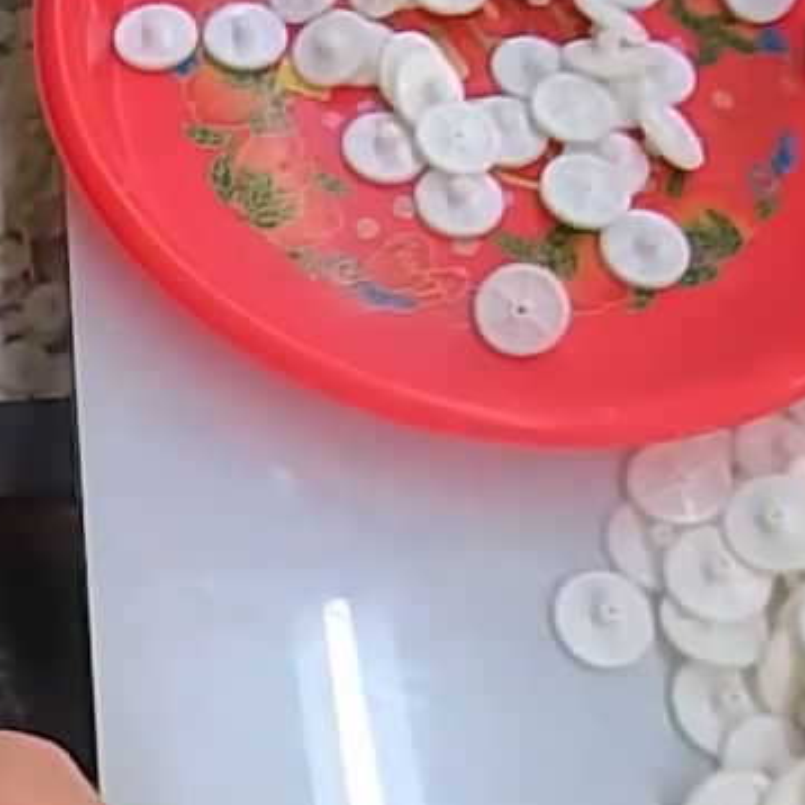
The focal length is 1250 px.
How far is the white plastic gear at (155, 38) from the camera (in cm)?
34.0
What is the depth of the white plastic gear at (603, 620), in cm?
26.8
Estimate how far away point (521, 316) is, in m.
0.297
